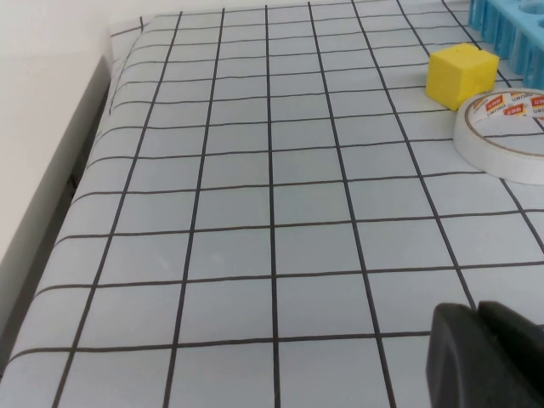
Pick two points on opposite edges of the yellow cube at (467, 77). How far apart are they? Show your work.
True size ≈ 5.0 cm
Edges: (428, 73), (494, 81)
Size in the image = sqrt((494 - 428)^2 + (81 - 73)^2) = 66 px
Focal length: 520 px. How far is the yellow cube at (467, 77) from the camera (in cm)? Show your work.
Depth = focal length * true size / size in the image = 520 * 5.0 / 66 = 39.4 cm
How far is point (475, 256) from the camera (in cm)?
28.8
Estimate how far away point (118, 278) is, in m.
0.290
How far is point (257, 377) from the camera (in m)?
0.238
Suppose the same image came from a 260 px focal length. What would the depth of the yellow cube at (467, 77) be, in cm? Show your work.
Depth = focal length * true size / size in the image = 260 * 5.0 / 66 = 19.7 cm
